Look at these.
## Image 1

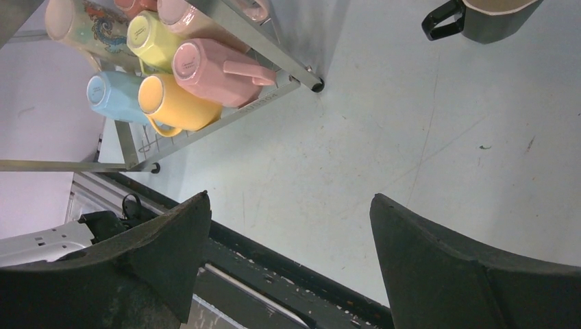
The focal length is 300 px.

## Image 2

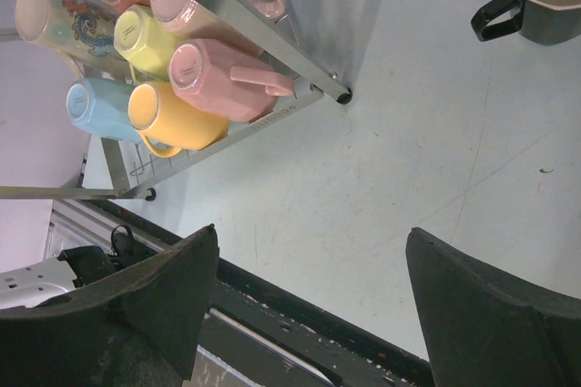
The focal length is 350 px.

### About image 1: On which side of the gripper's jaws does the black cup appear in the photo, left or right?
right

